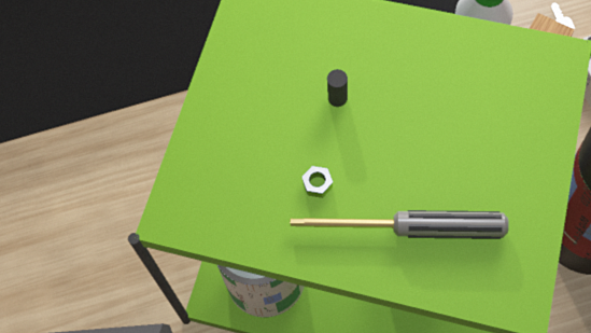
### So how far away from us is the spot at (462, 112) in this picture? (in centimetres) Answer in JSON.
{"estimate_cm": 65.9}

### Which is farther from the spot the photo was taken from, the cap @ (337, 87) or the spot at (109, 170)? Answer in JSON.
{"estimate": "spot at (109, 170)"}

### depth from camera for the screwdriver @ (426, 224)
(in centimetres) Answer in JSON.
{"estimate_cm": 60.4}

